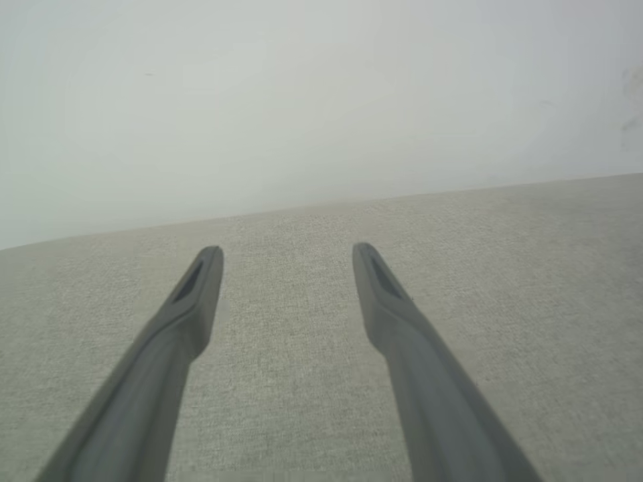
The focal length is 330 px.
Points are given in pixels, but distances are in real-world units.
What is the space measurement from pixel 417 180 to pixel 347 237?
0.335 m

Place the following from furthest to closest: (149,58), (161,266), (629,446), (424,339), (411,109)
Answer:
(411,109), (149,58), (161,266), (629,446), (424,339)

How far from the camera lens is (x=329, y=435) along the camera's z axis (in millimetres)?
170

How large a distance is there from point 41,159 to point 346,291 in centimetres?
55.4

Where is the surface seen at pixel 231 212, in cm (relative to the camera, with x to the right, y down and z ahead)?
(-16.3, -5.2, 58.5)

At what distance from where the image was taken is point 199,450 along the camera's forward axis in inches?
6.48

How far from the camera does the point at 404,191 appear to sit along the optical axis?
0.617 m

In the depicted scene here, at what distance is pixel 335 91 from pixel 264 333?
0.415 m

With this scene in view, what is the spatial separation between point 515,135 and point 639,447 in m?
0.558

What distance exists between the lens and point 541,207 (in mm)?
372

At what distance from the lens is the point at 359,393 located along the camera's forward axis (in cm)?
18.9

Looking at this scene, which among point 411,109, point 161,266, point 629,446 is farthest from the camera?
point 411,109

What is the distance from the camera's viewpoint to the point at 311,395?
18.8 cm

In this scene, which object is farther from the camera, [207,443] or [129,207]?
[129,207]

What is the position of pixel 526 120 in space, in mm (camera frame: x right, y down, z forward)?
(364, -215, 581)

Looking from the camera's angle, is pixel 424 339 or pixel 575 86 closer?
pixel 424 339

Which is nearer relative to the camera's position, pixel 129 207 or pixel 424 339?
pixel 424 339

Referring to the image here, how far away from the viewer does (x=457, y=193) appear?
43.1cm

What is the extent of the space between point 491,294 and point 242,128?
428 mm

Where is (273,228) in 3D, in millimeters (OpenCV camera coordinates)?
(-53, -14, 361)

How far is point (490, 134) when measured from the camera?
0.585 metres

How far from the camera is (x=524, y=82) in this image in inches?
21.44

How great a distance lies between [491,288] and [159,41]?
511 mm
